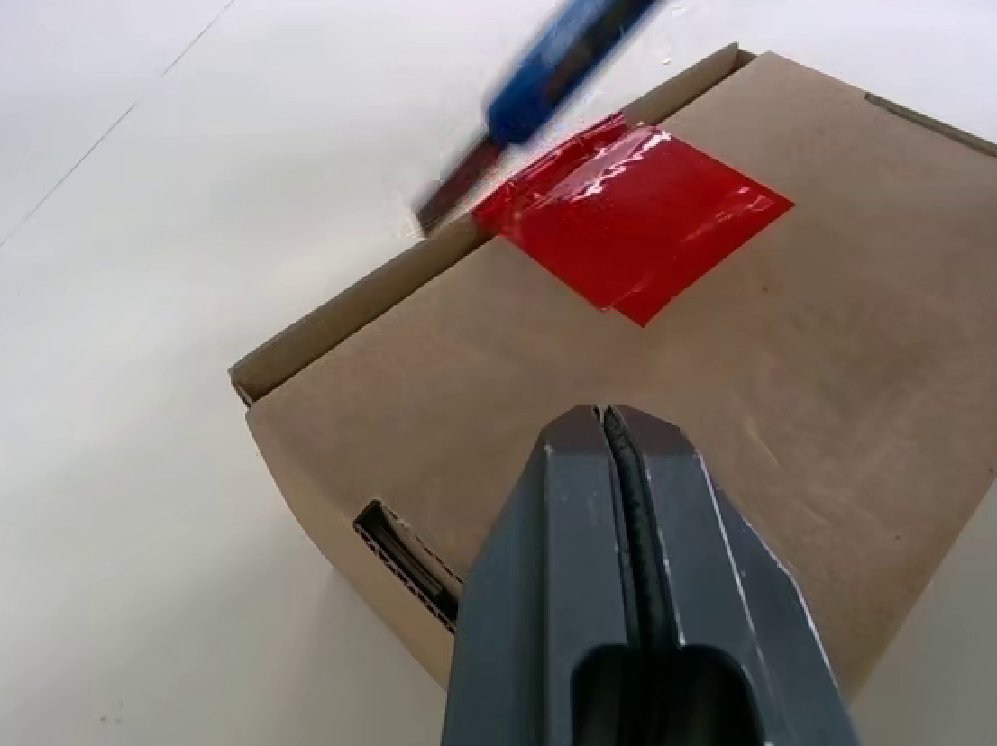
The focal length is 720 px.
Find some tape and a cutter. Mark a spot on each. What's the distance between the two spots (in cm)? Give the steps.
Tape: pixel (631, 211), depth ≈ 14.0 cm
Cutter: pixel (565, 49), depth ≈ 13.5 cm
Gap in the image plane ≈ 3.3 cm
Depth gap = 14.0 - 13.5 = 0.5 cm
Distance = √(gap in the image plane² + depth gap²) = √(3.3² + 0.5²) = 3.3 cm
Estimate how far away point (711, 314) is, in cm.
12.5
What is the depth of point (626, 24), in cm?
14.0
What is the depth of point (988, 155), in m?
0.150
